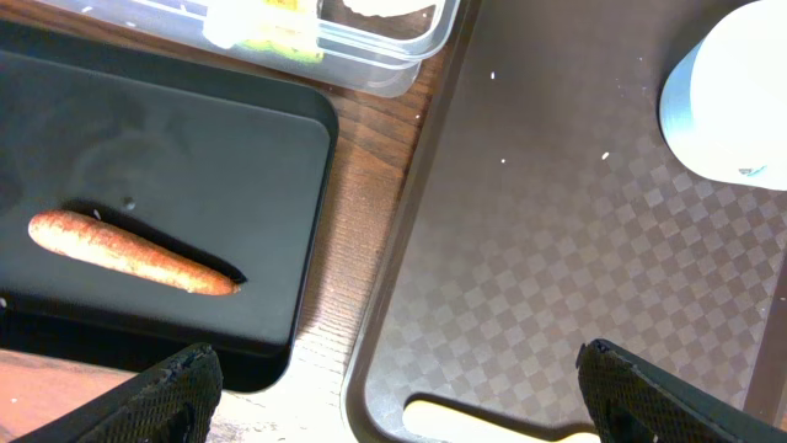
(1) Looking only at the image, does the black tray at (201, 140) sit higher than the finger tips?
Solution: Yes.
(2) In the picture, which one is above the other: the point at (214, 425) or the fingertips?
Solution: In the picture, the fingertips are above the point at (214, 425).
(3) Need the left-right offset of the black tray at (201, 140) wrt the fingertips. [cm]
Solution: 13.5 centimeters to the left, roughly.
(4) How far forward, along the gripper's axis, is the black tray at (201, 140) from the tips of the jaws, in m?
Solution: 0.201 meters along the approach axis.
